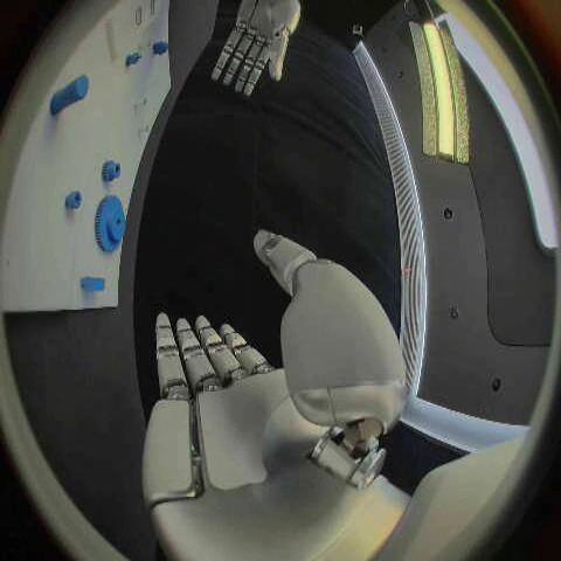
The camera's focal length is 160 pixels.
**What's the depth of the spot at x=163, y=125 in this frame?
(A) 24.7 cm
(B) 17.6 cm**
(A) 24.7 cm

